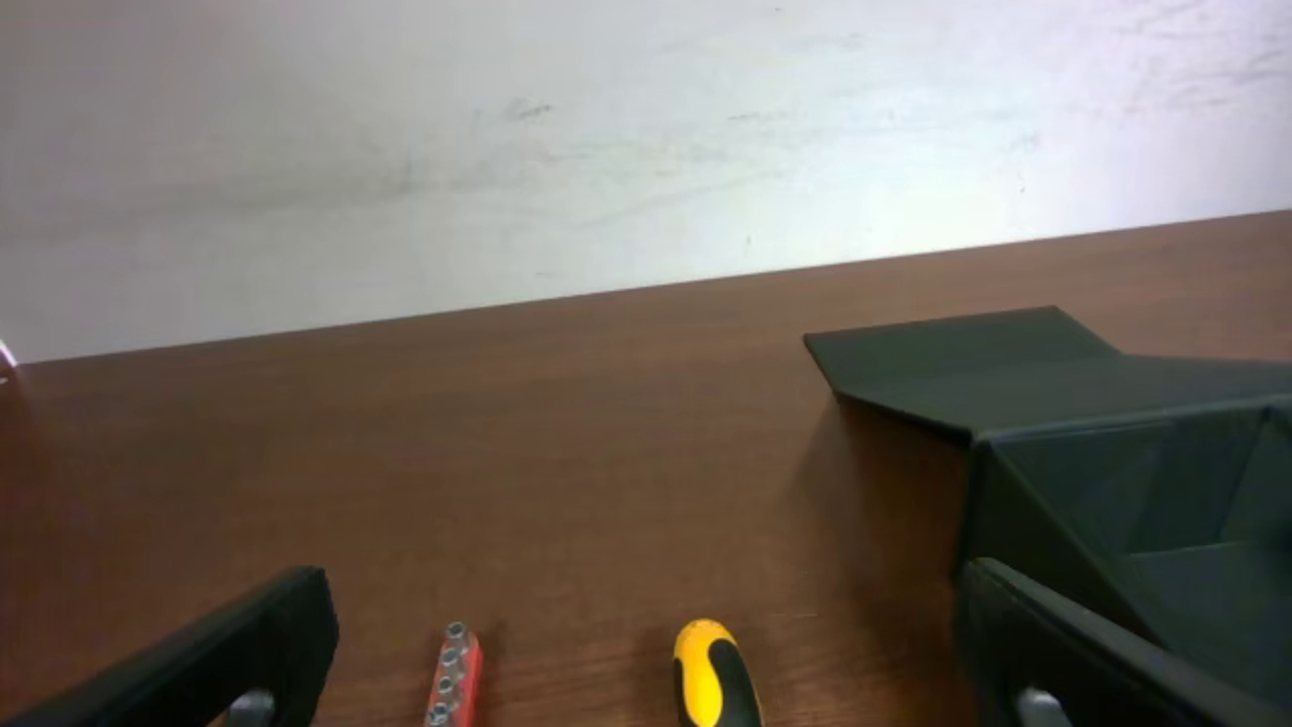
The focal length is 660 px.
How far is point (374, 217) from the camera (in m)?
0.588
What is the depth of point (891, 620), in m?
0.289
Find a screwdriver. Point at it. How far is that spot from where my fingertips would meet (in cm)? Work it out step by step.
Where the fingertips would meet: at (641, 597), depth ≈ 9.5 cm
Screwdriver: at (711, 675), depth ≈ 24.0 cm
Forward = object depth - fingertip depth = 24.0 - 9.5 = 14.5 cm
Right of the fingertips ≈ 2.4 cm
Down from the fingertips ≈ 8.0 cm
Total distance = sqrt(forward^2 + right^2 + down^2) = sqrt(14.5^2 + 2.4^2 + 8.0^2) = 16.7 cm
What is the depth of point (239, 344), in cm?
61.9
